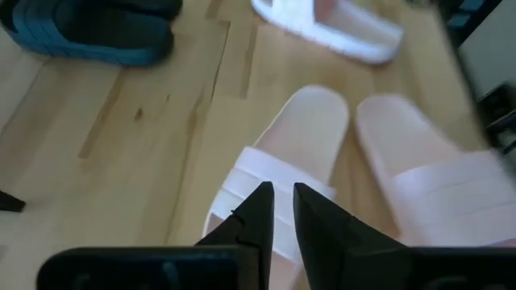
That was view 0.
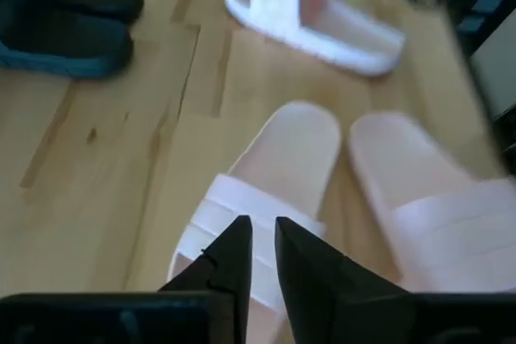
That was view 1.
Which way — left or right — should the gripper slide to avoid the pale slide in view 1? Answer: left
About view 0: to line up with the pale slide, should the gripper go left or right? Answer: right
